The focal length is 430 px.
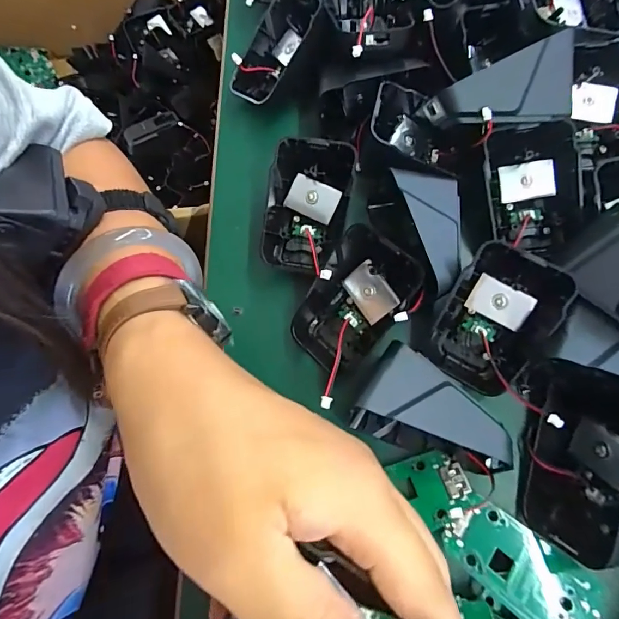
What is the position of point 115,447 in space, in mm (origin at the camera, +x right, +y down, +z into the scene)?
(-109, 75, 257)

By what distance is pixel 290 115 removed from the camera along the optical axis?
10.10 inches

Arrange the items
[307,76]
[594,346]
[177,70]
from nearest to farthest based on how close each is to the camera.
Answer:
[594,346], [307,76], [177,70]

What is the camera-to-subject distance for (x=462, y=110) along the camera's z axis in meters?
0.194

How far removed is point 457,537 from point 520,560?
0.086 feet

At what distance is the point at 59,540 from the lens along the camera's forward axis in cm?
21.0

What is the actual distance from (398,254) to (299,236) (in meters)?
0.066

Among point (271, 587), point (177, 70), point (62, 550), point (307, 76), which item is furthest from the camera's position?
point (177, 70)

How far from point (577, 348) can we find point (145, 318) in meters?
0.176

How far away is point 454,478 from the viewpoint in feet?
0.675

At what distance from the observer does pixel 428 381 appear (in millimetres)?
191

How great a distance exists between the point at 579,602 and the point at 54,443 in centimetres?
22.0

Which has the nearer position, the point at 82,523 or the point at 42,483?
the point at 42,483

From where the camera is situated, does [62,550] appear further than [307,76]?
No

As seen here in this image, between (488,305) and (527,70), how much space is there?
11.1cm

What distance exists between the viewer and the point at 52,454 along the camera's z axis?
0.604 ft

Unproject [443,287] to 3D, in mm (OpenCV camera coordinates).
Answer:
(64, -12, 201)

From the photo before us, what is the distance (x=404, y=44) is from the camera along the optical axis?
217 mm

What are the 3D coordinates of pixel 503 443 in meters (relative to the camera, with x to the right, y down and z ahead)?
(0.079, 0.052, 0.180)

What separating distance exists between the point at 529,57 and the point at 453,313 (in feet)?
0.412

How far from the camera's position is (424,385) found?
0.190m

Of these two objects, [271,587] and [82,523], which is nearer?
[271,587]

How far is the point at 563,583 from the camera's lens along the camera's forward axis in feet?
0.622
